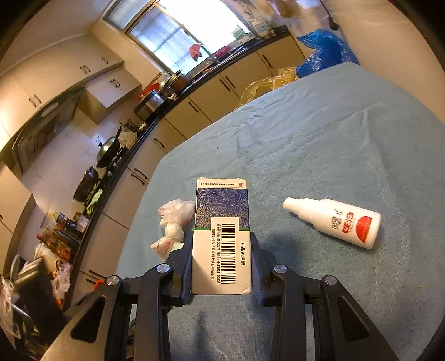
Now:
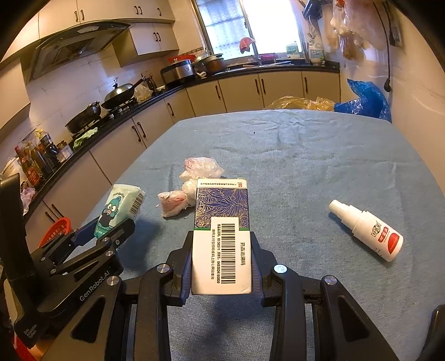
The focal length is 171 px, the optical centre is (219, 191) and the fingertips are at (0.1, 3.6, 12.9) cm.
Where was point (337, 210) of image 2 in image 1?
[291, 208]
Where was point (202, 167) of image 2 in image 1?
[171, 210]
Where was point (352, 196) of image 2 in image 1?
[317, 180]
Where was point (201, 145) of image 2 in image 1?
[179, 180]
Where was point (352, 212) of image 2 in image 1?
[306, 206]
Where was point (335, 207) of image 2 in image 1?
[289, 206]
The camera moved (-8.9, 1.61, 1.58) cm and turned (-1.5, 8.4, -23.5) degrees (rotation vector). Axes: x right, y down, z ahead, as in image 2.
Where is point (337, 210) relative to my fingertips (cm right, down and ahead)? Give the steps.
In image 1: (291, 208)
Lens distortion: too large to triangulate
Estimated depth ≈ 15.0 cm
Right of the camera ≈ 12.6 cm
Down from the camera ≈ 2.0 cm
From the fingertips = (right, down, depth) - fingertips = (12.6, 2.0, 15.0) - (0.1, 3.6, 12.9) = (12.5, -1.6, 2.1) cm
Between the fingers? no
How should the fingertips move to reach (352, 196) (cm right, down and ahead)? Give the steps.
In image 1: (317, 180)
Lens distortion: too large to triangulate
Estimated depth ≈ 17.0 cm
Right of the camera ≈ 17.2 cm
Down from the camera ≈ 0.6 cm
From the fingertips = (right, down, depth) - fingertips = (17.2, 0.6, 17.0) - (0.1, 3.6, 12.9) = (17.1, -3.0, 4.1) cm
Between the fingers? no
